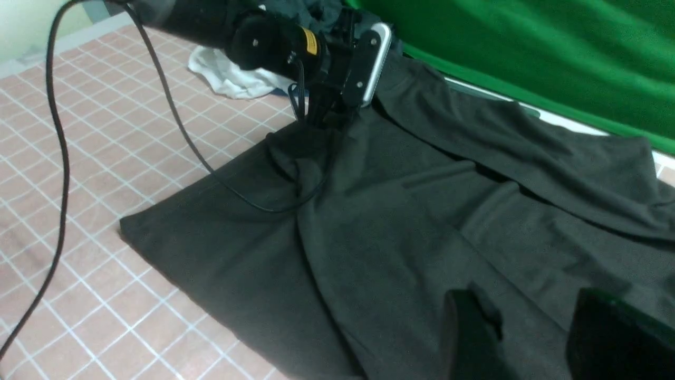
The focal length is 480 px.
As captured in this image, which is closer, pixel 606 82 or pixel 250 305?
pixel 250 305

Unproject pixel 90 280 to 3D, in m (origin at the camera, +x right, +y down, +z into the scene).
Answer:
(-0.283, 0.090, 0.530)

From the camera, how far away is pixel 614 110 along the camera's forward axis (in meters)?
0.636

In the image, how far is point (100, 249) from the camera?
56.0 cm

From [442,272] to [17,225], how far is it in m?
0.517

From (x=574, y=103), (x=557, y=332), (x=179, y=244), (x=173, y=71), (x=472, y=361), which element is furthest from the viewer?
(x=173, y=71)

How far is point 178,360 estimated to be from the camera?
1.500 ft

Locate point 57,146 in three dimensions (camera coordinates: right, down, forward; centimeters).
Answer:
(-42.1, -7.5, 69.9)

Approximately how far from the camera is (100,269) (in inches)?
21.20

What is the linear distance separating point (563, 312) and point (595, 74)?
33.5 cm

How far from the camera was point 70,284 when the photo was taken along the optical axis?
527 mm

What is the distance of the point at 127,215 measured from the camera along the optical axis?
0.595 metres

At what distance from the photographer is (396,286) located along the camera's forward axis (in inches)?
19.63

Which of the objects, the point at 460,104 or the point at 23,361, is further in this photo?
the point at 460,104

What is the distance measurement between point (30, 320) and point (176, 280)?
0.149 m

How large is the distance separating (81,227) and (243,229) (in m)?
0.201

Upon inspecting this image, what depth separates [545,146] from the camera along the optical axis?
628 mm
